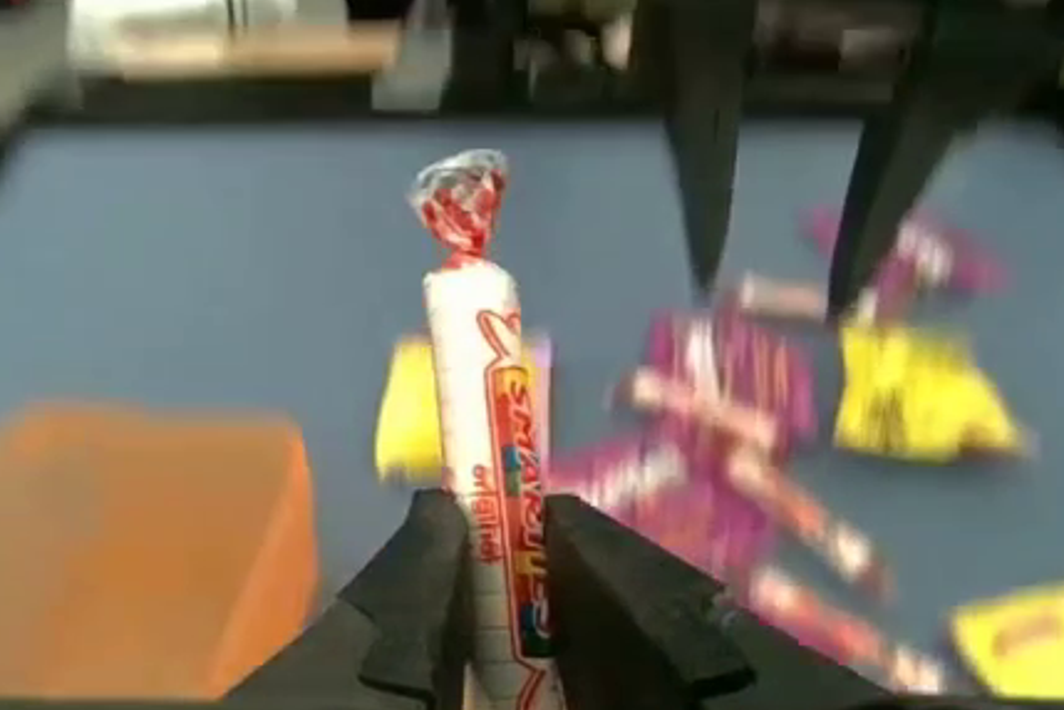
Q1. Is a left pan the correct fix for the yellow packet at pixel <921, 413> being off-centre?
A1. no

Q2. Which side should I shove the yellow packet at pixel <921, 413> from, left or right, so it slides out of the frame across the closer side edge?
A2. left

